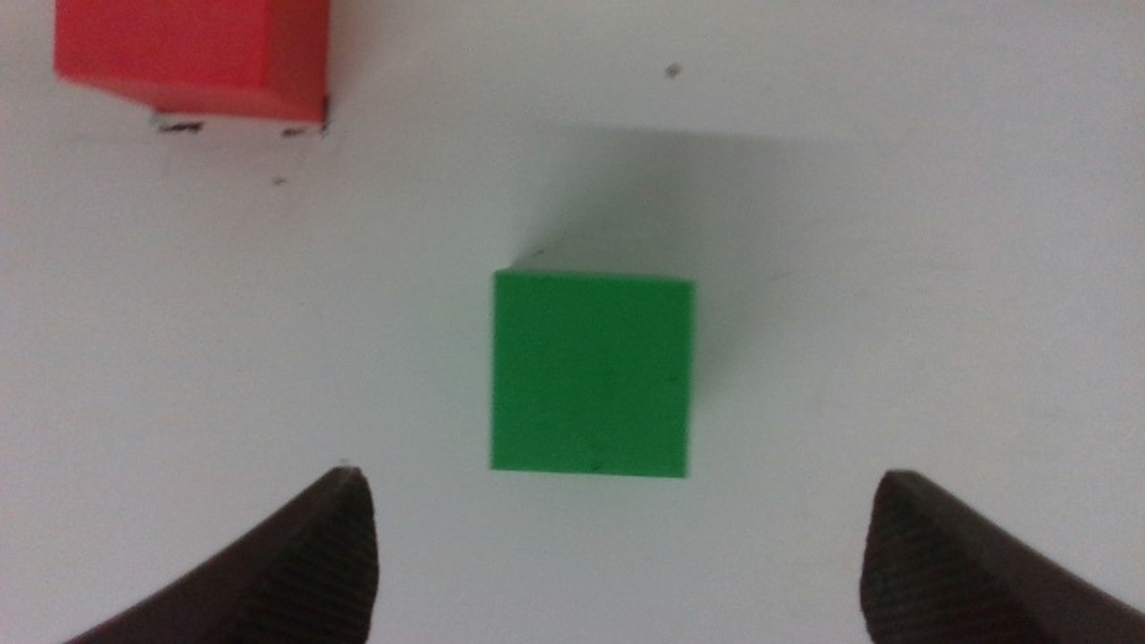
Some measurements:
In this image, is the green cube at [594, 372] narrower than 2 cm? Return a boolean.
false
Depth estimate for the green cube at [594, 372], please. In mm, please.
Estimated at 191 mm.
